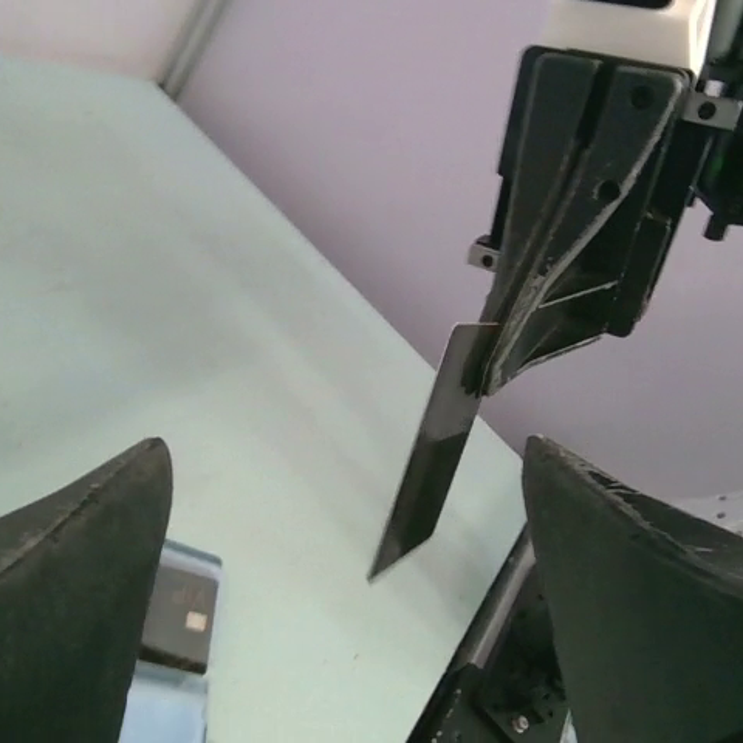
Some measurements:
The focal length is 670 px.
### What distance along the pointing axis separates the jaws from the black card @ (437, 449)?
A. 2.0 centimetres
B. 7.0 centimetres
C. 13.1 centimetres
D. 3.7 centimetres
D. 3.7 centimetres

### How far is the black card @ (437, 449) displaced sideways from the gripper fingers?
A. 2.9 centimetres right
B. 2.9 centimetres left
A. 2.9 centimetres right

